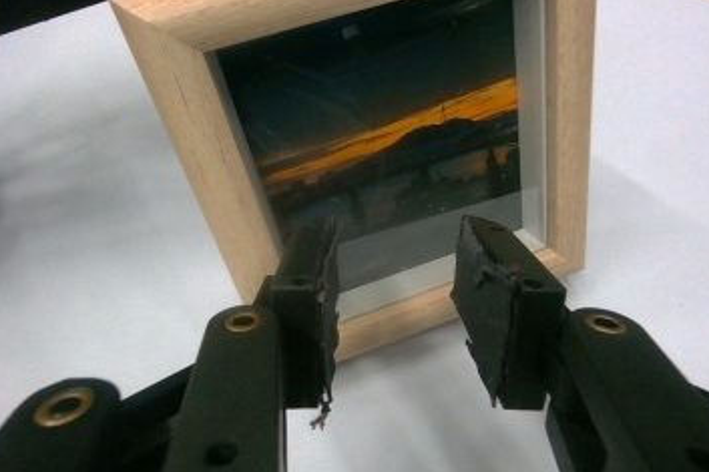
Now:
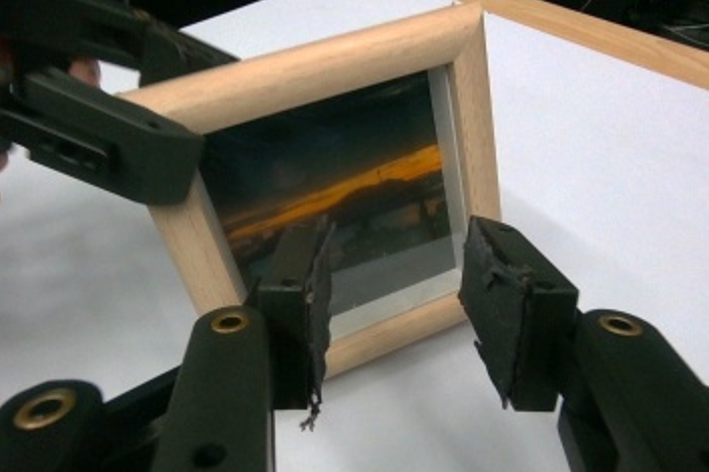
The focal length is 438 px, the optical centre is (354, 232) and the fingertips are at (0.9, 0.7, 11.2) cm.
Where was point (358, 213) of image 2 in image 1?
[416, 160]
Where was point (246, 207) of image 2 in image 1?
[285, 146]
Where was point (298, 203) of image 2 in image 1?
[347, 144]
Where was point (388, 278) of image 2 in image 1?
[445, 238]
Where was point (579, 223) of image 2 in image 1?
[672, 185]
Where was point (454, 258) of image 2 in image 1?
[522, 217]
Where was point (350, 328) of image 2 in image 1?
[397, 294]
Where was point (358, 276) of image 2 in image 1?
[410, 235]
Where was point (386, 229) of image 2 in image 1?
[447, 180]
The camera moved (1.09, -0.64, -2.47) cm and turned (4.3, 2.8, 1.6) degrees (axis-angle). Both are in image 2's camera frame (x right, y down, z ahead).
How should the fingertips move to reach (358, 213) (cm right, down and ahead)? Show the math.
In image 1: (416, 160)
Lens distortion: small
Corrected for the turn = (416, 160) rotated by (-4.3, -2.8, -1.6) degrees = (392, 192)
Parallax in x = 392 - 358 = 34 px
Pixels from centre = 392 - 354 = 38 px
Depth = (focal length * move right - pixels from centre * move ahead) / parallax = (438 * 1.09 - 38 * (-2.47)) / 34 = (477.42 - (-93.86)) / 34 = 571.28 / 34 = 16.8 cm
Right of the camera = (x - centre x) * depth / focal length = (358 - 354) * 16.8 / 438 = 0.2 cm
Down from the camera = (y - centre y) * depth / focal length = (213 - 232) * 16.8 / 438 = -0.7 cm
Offset = (right, down, depth) - fingertips = (0.2, -0.7, 16.8) - (0.9, 0.7, 11.2) = (-0.7, -1.4, 5.6) cm
Is that point where the fingertips would close? no
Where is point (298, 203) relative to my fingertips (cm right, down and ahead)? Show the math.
In image 1: (347, 144)
Lens distortion: small
Corrected for the turn = (347, 144) rotated by (-4.3, -2.8, -1.6) degrees = (324, 178)
Parallax in x = 324 - 298 = 26 px
Pixels from centre = 324 - 354 = -30 px
Depth = (focal length * move right - pixels from centre * move ahead) / parallax = (438 * 1.09 - (-30) * (-2.47)) / 26 = (477.42 - 74.1) / 26 = 403.32 / 26 = 15.5 cm
Right of the camera = (x - centre x) * depth / focal length = (298 - 354) * 15.5 / 438 = -2.0 cm
Down from the camera = (y - centre y) * depth / focal length = (203 - 232) * 15.5 / 438 = -1.0 cm
Offset = (right, down, depth) - fingertips = (-2.0, -1.0, 15.5) - (0.9, 0.7, 11.2) = (-2.9, -1.7, 4.3) cm
Is that point where the fingertips would close? no
